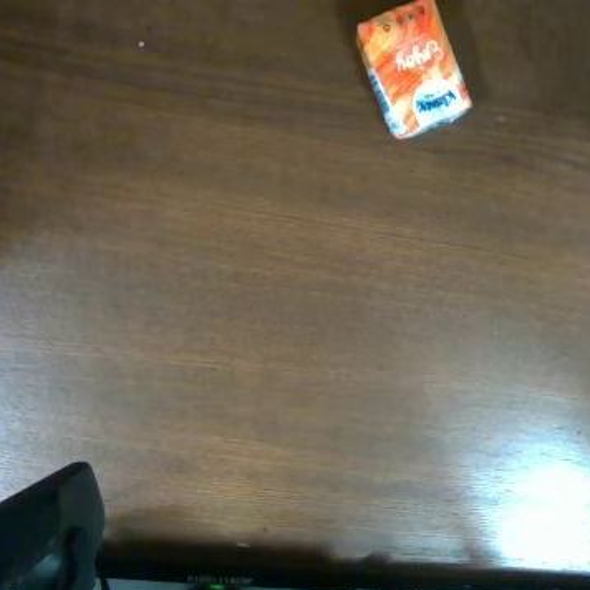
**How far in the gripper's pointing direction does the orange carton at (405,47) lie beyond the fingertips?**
0.305 m

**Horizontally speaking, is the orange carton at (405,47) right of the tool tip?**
yes

